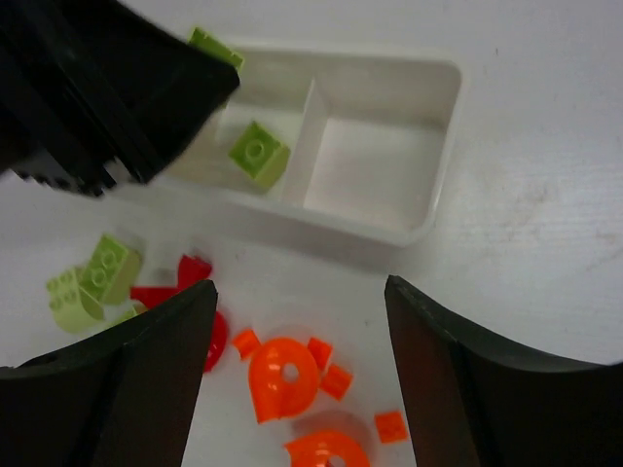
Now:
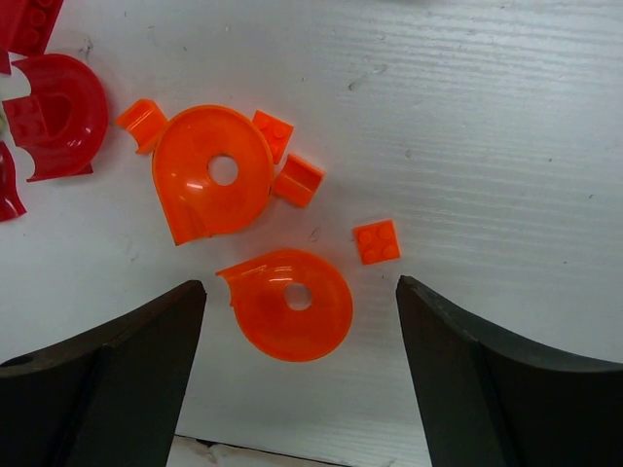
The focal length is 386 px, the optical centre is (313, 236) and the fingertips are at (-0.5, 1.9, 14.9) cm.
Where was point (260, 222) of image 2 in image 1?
[312, 410]
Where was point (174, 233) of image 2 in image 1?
[258, 416]
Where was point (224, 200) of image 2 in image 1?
[289, 394]
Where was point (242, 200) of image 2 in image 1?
[300, 394]
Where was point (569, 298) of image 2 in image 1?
out of view
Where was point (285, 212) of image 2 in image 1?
[328, 403]
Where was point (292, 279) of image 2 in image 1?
[332, 452]
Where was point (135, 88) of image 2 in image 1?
[242, 321]
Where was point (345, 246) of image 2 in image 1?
[368, 429]
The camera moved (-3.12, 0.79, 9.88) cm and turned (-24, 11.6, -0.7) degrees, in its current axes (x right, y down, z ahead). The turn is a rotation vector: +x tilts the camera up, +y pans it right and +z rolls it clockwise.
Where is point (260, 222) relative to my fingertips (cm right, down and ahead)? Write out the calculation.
Match in image 1: (312, 410)
Lens distortion: small
Without the rotation = (312, 410) rotated by (24, -11.6, 0.7) degrees = (234, 238)
Disparity in x = 234 - 260 = -26 px
Pixels from centre = 234 - 313 = -79 px
Depth = (focal length × move right - pixels from centre × move ahead) / disparity = (386 × (-3.12) - (-79) × 9.88) / (-26) = (-1204.32 - (-780.52)) / (-26) = -423.8 / (-26) = 16.3 cm
Right of the camera = (x - centre x) × depth / focal length = (260 - 313) × 16.3 / 386 = -2.2 cm
Down from the camera = (y - centre y) × depth / focal length = (222 - 236) × 16.3 / 386 = -0.6 cm
Offset = (right, down, depth) - fingertips = (-2.2, -0.6, 16.3) - (-0.5, 1.9, 14.9) = (-1.7, -2.5, 1.4) cm
Between the fingers? no
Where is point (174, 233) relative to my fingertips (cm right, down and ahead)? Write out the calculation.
Match in image 1: (258, 416)
Lens distortion: small, but the point shifts too little to triangulate reliably
Estimated depth ≈ 15.0 cm
Right of the camera = (x - centre x) × depth / focal length = (174 - 313) × 15.0 / 386 = -5.4 cm
Down from the camera = (y - centre y) × depth / focal length = (233 - 236) × 15.0 / 386 = -0.1 cm
Offset = (right, down, depth) - fingertips = (-5.4, -0.1, 15.0) - (-0.5, 1.9, 14.9) = (-4.9, -2.0, 0.1) cm
Between the fingers? no
